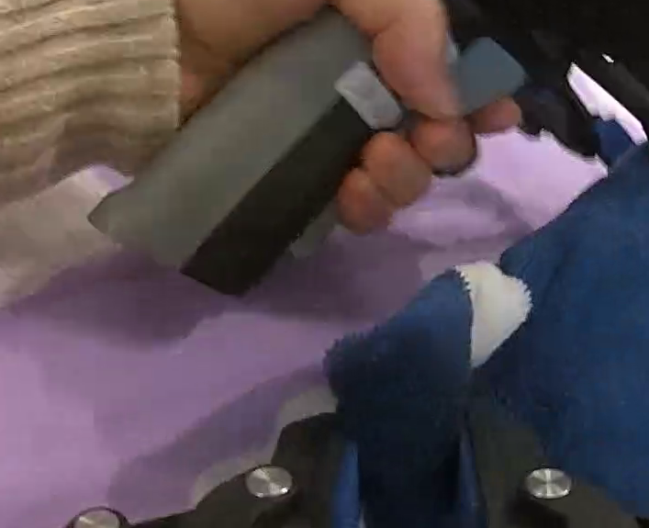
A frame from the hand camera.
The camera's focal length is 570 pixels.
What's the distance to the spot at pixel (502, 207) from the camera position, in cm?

It's about 23.9 cm away.

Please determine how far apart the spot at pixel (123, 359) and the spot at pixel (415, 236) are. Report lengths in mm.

Somewhere around 115 mm.

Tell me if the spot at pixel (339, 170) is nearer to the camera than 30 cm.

yes

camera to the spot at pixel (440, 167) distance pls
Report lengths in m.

0.141 m.

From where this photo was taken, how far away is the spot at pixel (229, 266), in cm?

The depth is 12.3 cm.

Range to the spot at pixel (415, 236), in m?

0.209 m or so.

